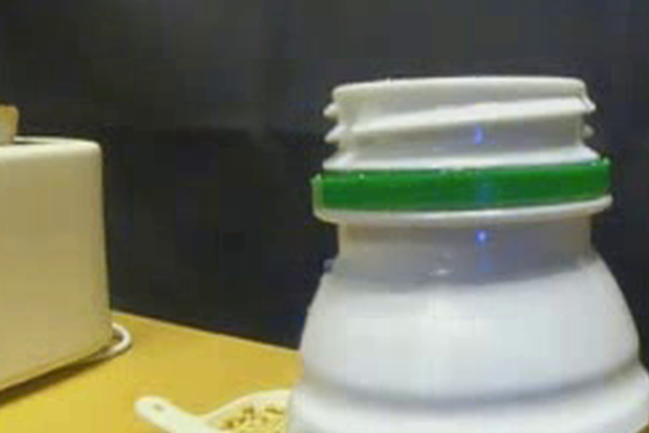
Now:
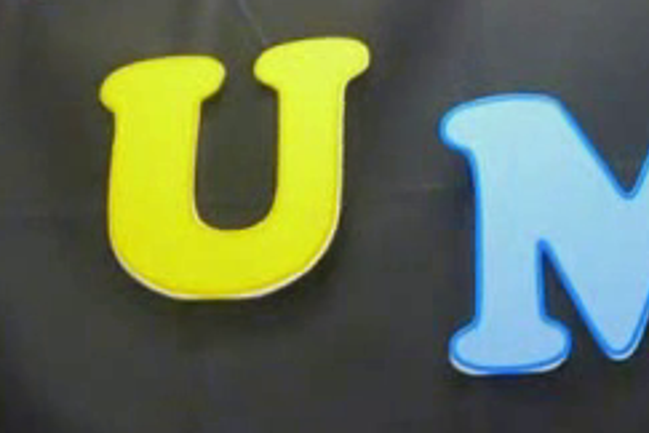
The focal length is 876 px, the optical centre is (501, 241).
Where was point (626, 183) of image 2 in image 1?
out of view
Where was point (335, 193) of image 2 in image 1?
out of view
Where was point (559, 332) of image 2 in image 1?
out of view
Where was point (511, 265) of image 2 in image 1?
out of view
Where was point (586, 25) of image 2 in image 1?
out of view
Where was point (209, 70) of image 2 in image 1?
out of view
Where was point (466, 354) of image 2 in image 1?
out of view
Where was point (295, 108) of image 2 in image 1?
out of view
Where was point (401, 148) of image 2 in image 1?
out of view
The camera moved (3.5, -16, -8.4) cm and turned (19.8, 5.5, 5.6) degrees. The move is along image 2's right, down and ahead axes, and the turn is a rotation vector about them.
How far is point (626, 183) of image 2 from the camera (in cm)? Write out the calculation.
In image 1: out of view, so can't triangulate
Estimated depth ≈ 84.4 cm
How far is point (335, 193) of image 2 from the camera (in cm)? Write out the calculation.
In image 1: out of view, so can't triangulate
Estimated depth ≈ 89.0 cm
